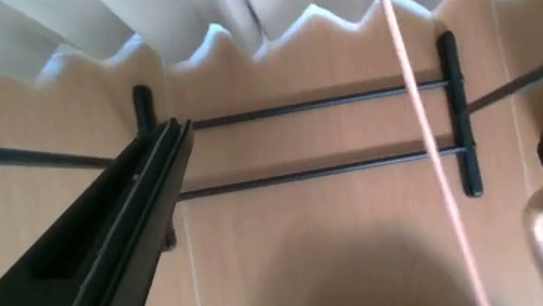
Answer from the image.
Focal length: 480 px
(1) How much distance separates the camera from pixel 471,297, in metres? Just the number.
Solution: 1.109
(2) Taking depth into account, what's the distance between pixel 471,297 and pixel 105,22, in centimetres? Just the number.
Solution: 102.7
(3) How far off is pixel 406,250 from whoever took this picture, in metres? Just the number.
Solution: 1.138
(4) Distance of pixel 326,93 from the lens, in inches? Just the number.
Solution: 47.0
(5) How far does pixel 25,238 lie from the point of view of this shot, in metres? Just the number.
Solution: 1.248
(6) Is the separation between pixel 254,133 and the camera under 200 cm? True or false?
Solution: True.
